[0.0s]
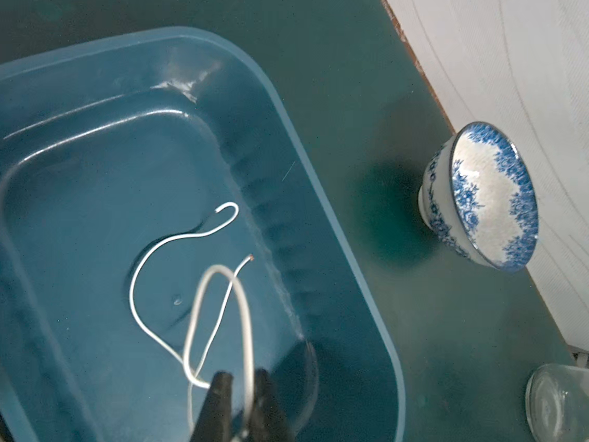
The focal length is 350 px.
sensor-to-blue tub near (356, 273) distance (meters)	0.203
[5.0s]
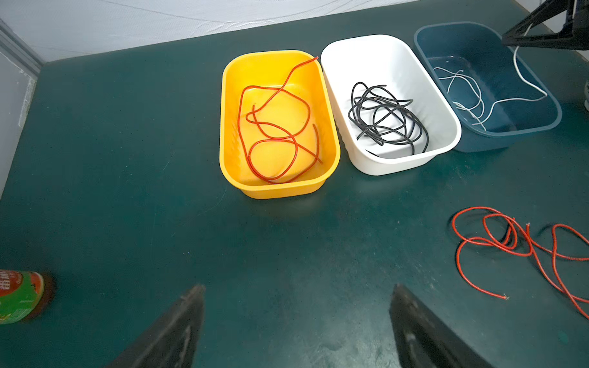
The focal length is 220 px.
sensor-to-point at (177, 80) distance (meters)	0.440
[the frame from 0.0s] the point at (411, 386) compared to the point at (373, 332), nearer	point at (373, 332)
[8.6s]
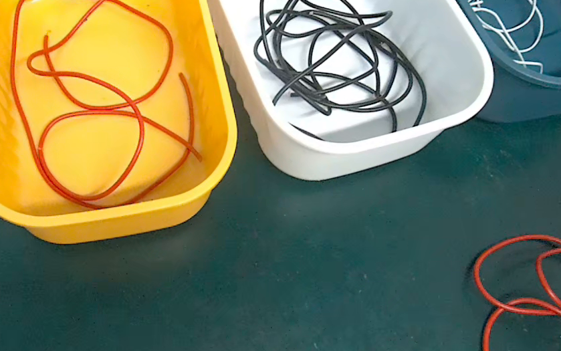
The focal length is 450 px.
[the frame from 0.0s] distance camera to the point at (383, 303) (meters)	0.307
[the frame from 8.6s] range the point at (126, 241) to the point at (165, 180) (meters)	0.051
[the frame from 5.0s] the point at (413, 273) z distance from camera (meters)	0.294
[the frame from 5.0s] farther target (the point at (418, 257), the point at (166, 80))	point at (166, 80)
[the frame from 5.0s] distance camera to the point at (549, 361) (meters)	0.257
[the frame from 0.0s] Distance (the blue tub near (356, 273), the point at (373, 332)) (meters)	0.034
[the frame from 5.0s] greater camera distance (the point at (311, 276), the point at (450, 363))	point at (311, 276)
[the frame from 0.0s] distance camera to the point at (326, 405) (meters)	0.239
